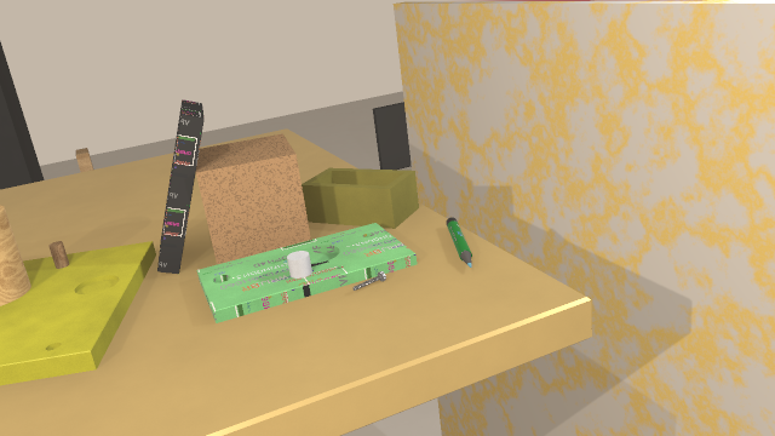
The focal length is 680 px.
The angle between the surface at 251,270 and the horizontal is 0°.
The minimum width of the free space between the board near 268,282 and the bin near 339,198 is 0.010 metres.
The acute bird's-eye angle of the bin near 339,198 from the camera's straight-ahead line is 61°.
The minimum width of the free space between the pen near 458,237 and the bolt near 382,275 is 0.056 metres.
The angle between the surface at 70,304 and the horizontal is 0°.
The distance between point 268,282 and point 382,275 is 0.079 metres.
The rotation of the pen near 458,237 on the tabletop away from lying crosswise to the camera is 86°.
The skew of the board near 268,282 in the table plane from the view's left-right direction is 23°.
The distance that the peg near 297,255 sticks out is 0.014 metres.
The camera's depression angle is 21°.
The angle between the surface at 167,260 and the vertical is 0°.
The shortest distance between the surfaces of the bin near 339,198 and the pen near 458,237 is 0.043 metres.
